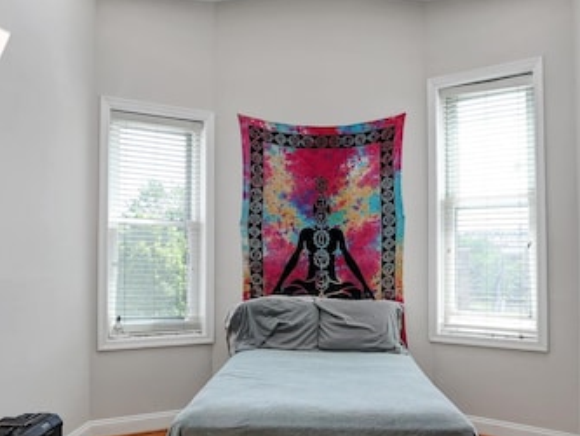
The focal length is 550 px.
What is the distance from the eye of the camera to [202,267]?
13.6 feet

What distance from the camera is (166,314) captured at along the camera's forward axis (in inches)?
161

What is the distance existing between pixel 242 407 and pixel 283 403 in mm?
172

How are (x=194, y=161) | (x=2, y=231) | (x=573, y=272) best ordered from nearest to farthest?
1. (x=2, y=231)
2. (x=573, y=272)
3. (x=194, y=161)

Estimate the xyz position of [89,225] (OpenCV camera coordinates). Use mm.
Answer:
(-1377, 56, 3857)

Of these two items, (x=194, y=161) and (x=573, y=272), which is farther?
(x=194, y=161)

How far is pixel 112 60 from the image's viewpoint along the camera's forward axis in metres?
4.03

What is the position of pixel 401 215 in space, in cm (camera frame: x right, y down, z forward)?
(82, -2, 407)

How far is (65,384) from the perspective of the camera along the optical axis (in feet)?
11.5

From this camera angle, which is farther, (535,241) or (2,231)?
(535,241)

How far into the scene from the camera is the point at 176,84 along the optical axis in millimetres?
4164

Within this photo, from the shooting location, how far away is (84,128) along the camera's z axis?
12.5 ft

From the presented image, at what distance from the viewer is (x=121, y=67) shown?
13.3 feet

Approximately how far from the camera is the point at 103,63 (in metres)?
4.02

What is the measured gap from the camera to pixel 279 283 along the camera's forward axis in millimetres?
4121

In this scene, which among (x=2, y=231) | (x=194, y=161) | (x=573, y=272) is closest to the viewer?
(x=2, y=231)

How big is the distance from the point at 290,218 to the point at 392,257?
82cm

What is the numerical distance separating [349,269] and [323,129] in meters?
1.07

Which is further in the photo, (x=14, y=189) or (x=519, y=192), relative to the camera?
(x=519, y=192)

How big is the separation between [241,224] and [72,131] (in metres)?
1.32

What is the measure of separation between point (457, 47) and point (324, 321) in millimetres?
2194

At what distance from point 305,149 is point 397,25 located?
46.0 inches

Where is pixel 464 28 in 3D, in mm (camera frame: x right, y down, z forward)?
(1267, -1371, 4015)
